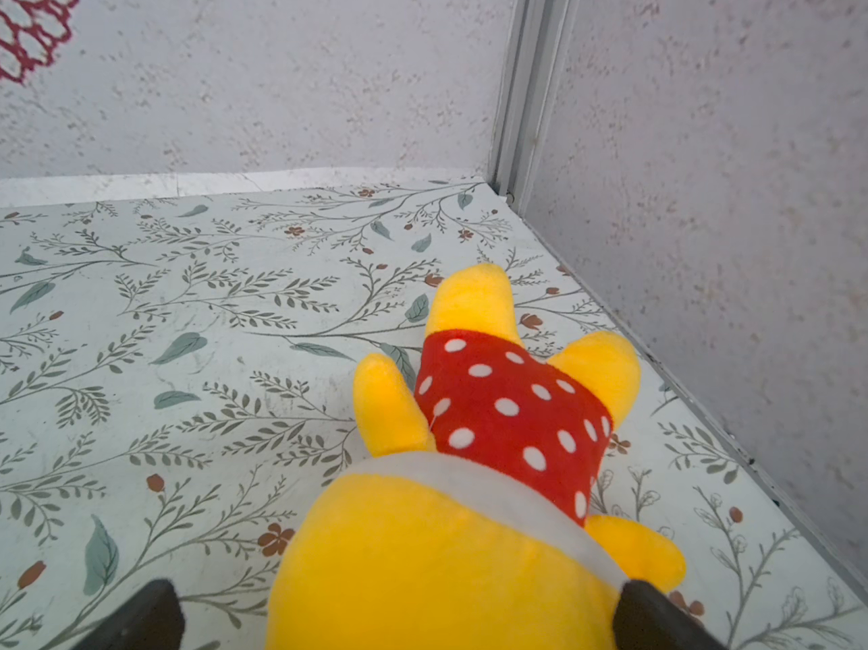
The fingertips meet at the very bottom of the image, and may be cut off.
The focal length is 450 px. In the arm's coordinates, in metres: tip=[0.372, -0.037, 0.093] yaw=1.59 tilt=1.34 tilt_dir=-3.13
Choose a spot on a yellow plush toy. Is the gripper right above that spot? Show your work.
Yellow plush toy: at (459, 516)
Spot straight below the gripper: (402, 609)
Error right in the image: about 0.013 m
Error up in the image: about 0.020 m
Image right, in the arm's axes = (cos(yaw), sin(yaw)) = (cos(1.59), sin(1.59)) = (-0.019, 1.000)
Image up, in the arm's axes = (-sin(yaw), cos(yaw)) = (-1.000, -0.019)
Move = error right * image right + error up * image up = 0.013 * (-0.019, 1.000) + 0.020 * (-1.000, -0.019) = (-0.020, 0.013) m
Goal = tip + move = (0.372, -0.037) + (-0.020, 0.013) = (0.352, -0.024) m
Distance to move = sqrt((-0.020)^2 + 0.013^2) = 0.024 m
Lined up (within 0.02 m)? 0.024 >= 0.02, so no
